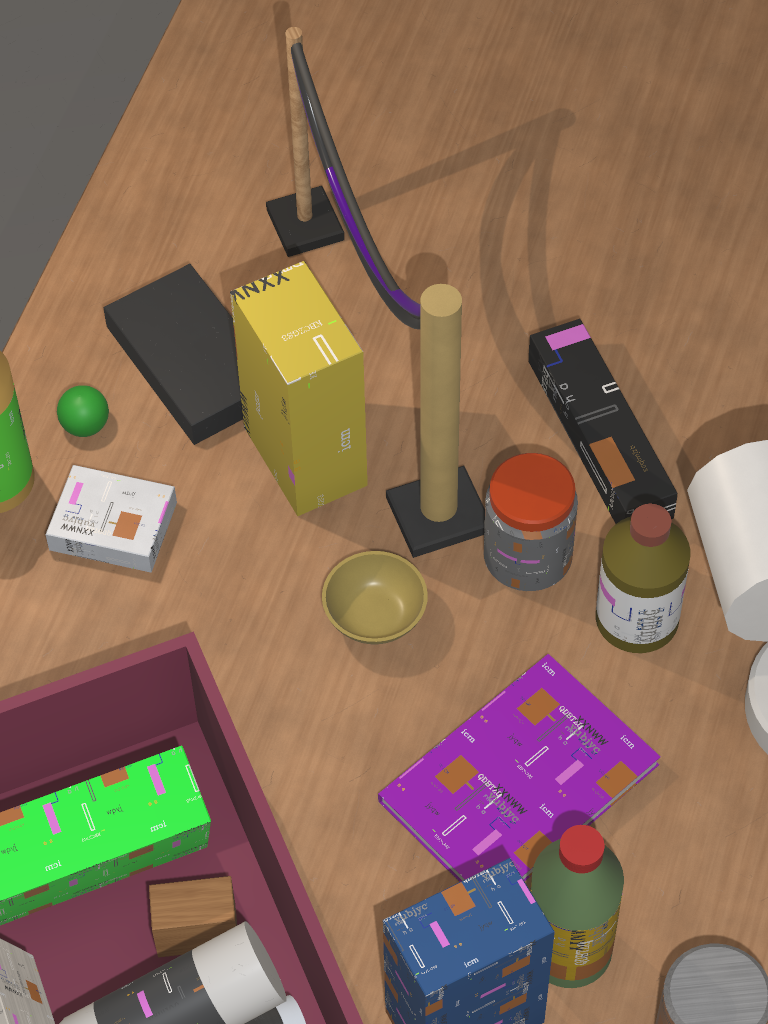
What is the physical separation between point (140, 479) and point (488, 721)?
13.87 inches

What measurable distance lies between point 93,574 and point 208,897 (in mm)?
328

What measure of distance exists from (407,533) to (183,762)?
0.316 metres

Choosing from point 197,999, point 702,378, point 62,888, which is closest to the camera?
point 197,999

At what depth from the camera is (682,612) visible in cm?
198.6

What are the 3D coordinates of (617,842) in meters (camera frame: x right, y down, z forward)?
(0.175, 0.248, 1.878)

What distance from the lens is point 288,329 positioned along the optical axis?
1.910 meters

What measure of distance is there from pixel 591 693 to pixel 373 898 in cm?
23.5

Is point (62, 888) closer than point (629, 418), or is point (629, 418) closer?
point (62, 888)

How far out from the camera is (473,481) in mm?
2056

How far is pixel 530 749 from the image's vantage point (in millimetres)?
1906

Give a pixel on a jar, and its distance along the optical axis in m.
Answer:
(530,522), 1.913 m

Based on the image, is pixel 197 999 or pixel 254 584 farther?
pixel 254 584

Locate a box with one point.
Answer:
[599,421]

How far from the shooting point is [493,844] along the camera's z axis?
186.3 centimetres

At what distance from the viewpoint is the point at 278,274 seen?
1.939m

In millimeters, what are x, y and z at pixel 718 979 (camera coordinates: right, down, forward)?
(227, 318, 1702)

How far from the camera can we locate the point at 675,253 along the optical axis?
2182 mm

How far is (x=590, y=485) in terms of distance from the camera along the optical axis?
2.052 m
